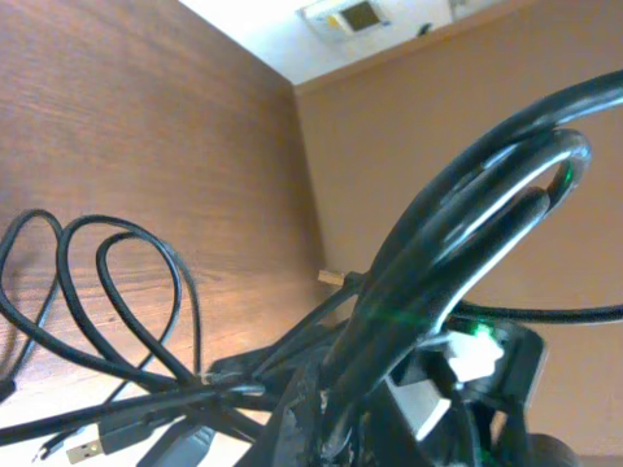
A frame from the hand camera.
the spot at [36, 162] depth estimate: 39.4 centimetres.
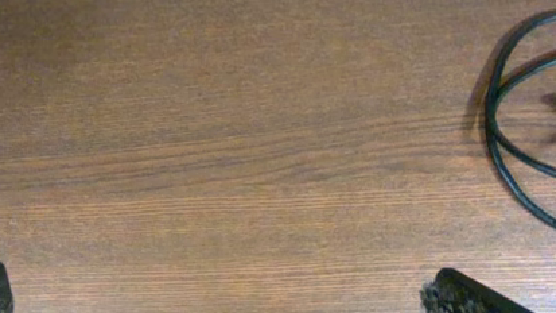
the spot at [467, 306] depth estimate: 8.9 centimetres.
